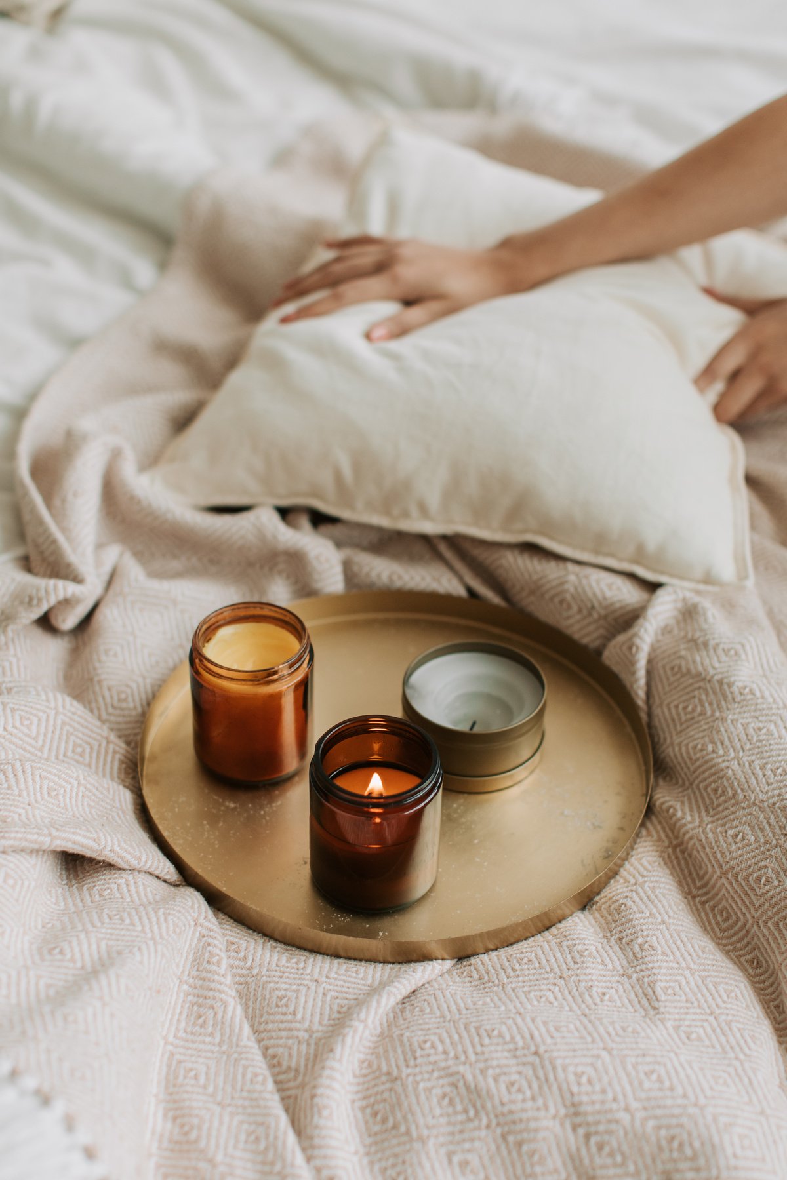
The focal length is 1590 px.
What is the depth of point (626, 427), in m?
1.051
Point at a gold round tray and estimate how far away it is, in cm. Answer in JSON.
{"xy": [479, 832], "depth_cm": 90.0}
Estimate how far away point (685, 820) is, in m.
0.906
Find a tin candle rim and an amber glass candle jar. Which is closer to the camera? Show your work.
Tin candle rim: at (475, 734), depth ~ 89.7 cm
Amber glass candle jar: at (376, 813), depth ~ 81.1 cm
Comparison: 81.1 < 89.7
Answer: amber glass candle jar
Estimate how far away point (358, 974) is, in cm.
83.1
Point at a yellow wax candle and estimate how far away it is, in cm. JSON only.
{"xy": [250, 646], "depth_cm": 94.9}
